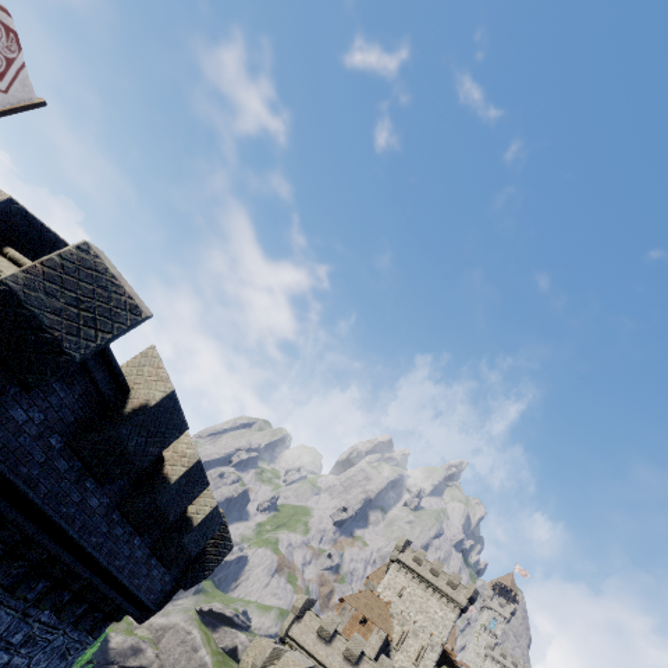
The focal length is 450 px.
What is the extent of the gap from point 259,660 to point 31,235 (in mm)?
25424

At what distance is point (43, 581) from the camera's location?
936 cm

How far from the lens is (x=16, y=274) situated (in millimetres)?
6218

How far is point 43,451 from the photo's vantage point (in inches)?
288

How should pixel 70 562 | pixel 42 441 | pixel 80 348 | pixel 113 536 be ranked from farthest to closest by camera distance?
pixel 113 536 → pixel 70 562 → pixel 42 441 → pixel 80 348

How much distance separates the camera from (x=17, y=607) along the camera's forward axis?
909cm

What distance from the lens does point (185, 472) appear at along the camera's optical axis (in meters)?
9.98

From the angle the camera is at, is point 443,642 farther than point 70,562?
Yes

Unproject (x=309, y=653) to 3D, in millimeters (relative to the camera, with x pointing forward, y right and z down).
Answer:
(38658, -2112, 29043)

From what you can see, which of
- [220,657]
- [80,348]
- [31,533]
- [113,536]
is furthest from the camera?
[220,657]

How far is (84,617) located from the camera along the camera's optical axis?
1088 cm

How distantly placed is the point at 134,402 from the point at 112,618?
7567mm

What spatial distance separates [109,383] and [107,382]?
57 millimetres

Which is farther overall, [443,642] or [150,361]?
[443,642]

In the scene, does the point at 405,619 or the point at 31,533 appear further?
the point at 405,619

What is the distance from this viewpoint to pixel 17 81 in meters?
13.3

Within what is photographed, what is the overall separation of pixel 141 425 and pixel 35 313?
268 cm

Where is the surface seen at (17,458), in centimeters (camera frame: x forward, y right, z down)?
(699, -474, 192)

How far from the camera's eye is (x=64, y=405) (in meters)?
7.26

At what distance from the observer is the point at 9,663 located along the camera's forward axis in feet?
31.6

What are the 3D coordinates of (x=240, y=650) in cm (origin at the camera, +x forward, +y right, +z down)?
(7433, -1592, 5467)

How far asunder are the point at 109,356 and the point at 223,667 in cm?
8395

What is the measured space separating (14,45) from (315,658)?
45284 mm
